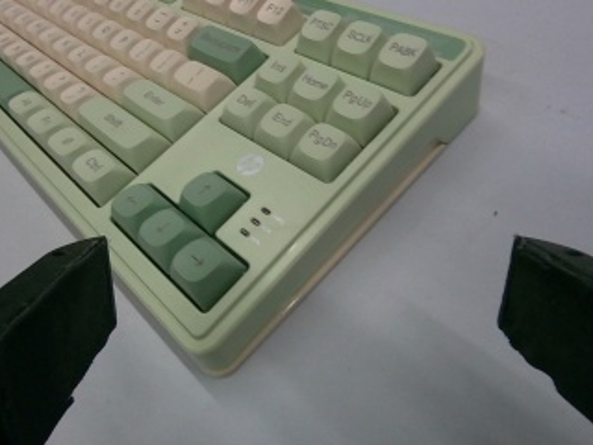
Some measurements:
Who's closer to the camera, the point at 12,321 or the arrow keys at pixel 178,227?
point at 12,321
How far apart, point to point, are the point at 12,321 and the arrow keys at pixel 178,227? (Unit: m) Leave out the unit.
0.070
Is the point at 560,38 or is the point at 462,317 the farther one from the camera?
point at 560,38
Compute the norm of the vector from the point at 573,369 to the point at 462,317. (Unit: m) Leave out the unit.
0.054
Give me the depth of the point at 566,139. (Unit: m) Leave out the unit.
0.163
Guess how far the point at 573,369 is from the lens. (Unit: m) Leave out the unit.
0.075
Estimate the distance from the camera to the point at 438,343. (Unit: m) Leave out the unit.
0.126
Camera-to-point at 23,234 range? (Unit: m) Leave out the unit.
0.171
